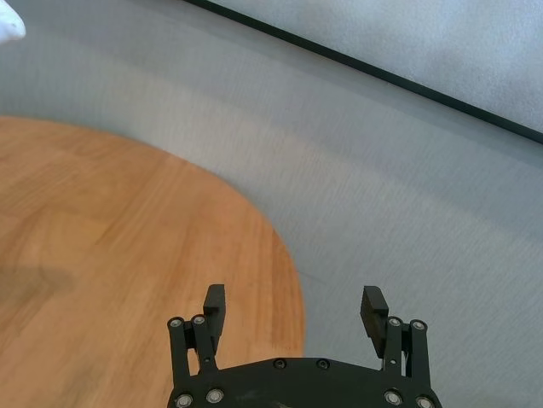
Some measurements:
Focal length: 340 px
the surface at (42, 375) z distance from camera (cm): 22.9
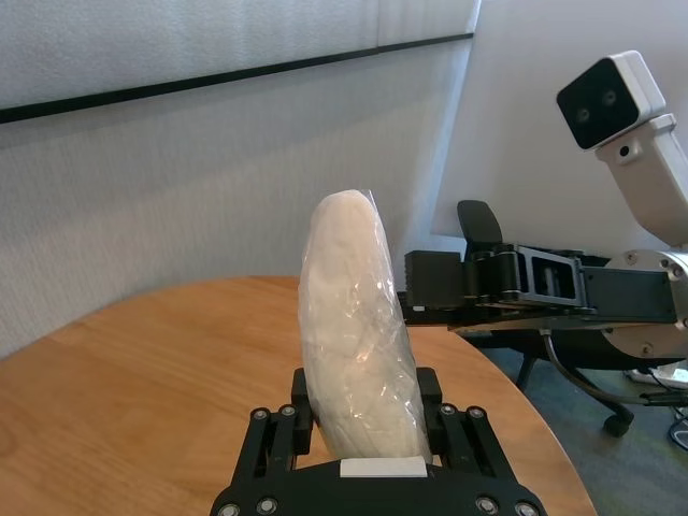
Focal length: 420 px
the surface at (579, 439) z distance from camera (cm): 125.3
